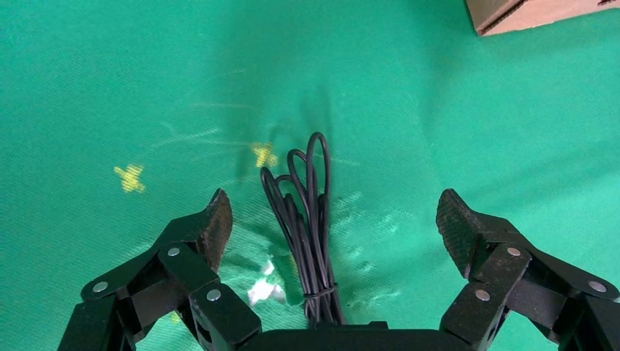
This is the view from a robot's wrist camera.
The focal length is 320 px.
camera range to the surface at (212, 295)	82 millimeters
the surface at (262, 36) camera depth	177 millimeters
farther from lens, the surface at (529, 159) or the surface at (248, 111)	the surface at (529, 159)
